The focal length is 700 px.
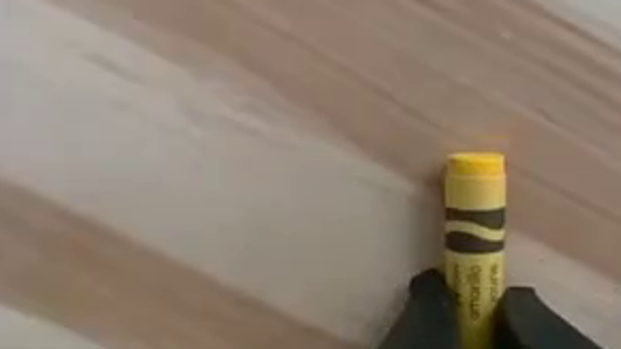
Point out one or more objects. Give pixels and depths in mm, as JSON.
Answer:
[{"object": "yellow crayon", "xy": [470, 243], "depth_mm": 90}]

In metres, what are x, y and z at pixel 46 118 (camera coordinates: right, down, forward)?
(-0.033, -0.007, 0.096)

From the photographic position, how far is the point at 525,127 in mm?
93

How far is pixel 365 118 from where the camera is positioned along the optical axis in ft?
0.307

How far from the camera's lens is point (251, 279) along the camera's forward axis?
0.324 ft

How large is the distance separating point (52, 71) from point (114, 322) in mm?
35

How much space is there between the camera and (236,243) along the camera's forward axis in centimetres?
9.8

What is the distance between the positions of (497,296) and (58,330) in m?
0.061

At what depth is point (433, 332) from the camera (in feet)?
0.274

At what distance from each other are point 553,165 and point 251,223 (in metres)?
0.043

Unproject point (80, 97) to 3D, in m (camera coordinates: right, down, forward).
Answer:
(-0.029, -0.010, 0.095)

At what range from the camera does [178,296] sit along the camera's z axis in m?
0.100

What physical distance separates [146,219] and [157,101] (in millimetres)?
16

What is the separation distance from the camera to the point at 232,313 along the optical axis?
0.327 ft

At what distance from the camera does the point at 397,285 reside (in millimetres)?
98
